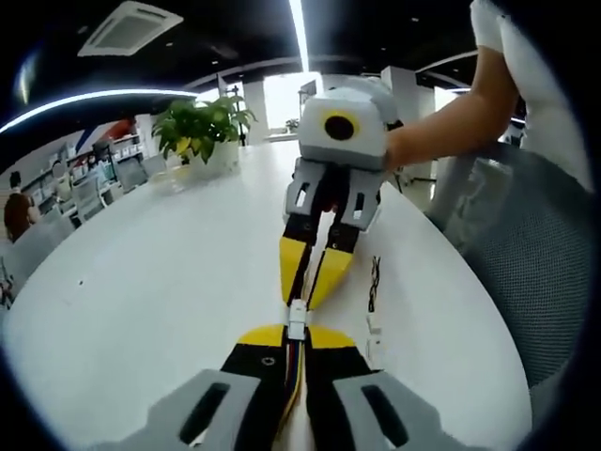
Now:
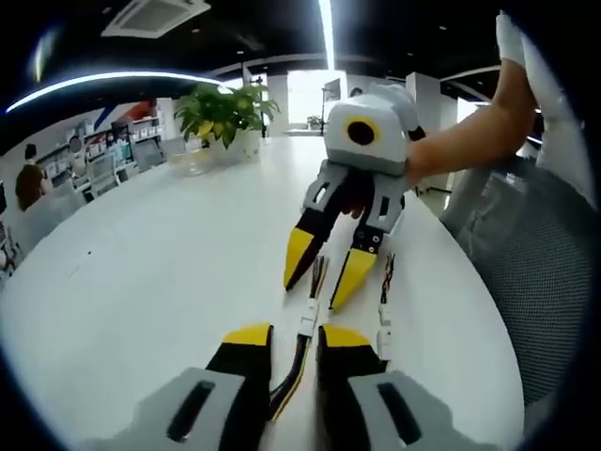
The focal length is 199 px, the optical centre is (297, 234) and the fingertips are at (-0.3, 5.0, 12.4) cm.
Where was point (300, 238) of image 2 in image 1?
[291, 247]
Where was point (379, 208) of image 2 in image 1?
[354, 205]
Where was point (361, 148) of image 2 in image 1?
[339, 144]
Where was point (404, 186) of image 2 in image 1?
[382, 180]
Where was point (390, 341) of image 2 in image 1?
[380, 348]
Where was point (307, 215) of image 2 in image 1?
[293, 221]
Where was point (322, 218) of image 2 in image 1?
[309, 222]
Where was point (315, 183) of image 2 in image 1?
[294, 184]
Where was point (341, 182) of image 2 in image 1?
[320, 181]
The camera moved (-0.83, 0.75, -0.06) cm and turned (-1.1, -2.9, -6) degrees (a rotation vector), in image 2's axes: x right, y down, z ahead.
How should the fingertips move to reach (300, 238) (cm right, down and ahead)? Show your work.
Match in image 1: (291, 247)
Lens distortion: small
With the camera's turn undone = (291, 247) rotated by (1.1, 2.9, 6) degrees = (300, 243)
Disparity in y = 243 - 238 = 5 px, too small to triangulate
Depth by eye ≈ 16.2 cm
Right of the camera = (x - centre x) * depth / focal length = (300 - 297) * 16.2 / 199 = 0.2 cm
Down from the camera = (y - centre y) * depth / focal length = (238 - 234) * 16.2 / 199 = 0.3 cm
From the fingertips = (right, down, depth) - fingertips = (0.2, 0.3, 16.2) - (-0.3, 5.0, 12.4) = (0.5, -4.7, 3.8) cm
Would closing now pinch that exact spot? no
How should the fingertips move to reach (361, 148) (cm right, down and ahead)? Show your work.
Match in image 1: (339, 144)
Lens distortion: small
With the camera's turn undone = (339, 144) rotated by (1.1, 2.9, 6) degrees = (360, 144)
Disparity in y = 144 - 148 = -4 px, too small to triangulate
Depth by eye ≈ 15.5 cm
Right of the camera ≈ 5.5 cm
Down from the camera ≈ -7.4 cm
From the fingertips = (right, down, depth) - fingertips = (5.5, -7.4, 15.5) - (-0.3, 5.0, 12.4) = (5.8, -12.4, 3.1) cm
Would closing now pinch that exact spot? no
